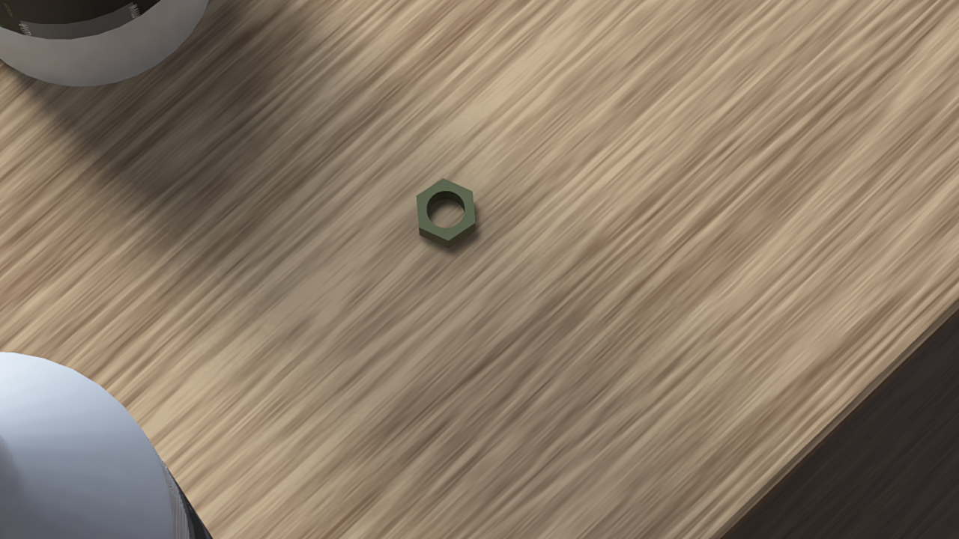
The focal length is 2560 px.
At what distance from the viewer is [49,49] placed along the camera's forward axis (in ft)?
2.33

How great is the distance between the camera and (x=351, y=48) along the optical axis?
74.4 centimetres

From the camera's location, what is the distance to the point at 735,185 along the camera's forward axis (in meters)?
0.73

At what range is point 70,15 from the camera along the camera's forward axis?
2.247 ft

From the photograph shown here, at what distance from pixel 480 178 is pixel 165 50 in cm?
9.8

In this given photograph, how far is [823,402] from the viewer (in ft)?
2.35

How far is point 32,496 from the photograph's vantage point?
18.66 inches

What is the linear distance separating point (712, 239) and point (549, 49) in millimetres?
74

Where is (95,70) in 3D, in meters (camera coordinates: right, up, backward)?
(-0.109, 0.057, -0.729)

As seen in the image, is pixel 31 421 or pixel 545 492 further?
pixel 545 492

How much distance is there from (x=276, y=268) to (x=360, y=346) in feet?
0.11

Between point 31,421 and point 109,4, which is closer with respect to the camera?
point 31,421

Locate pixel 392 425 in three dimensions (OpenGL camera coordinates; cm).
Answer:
(-2.4, -4.4, -71.5)

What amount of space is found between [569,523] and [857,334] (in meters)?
0.10

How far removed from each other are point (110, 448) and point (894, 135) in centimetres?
30.9

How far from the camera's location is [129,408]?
0.72 m

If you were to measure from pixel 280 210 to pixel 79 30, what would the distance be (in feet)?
0.26

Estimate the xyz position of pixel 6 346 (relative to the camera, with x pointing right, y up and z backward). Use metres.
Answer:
(-0.133, -0.022, -0.721)

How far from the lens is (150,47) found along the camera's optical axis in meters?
0.73

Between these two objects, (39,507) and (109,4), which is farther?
(109,4)

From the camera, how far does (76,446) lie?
49.6cm
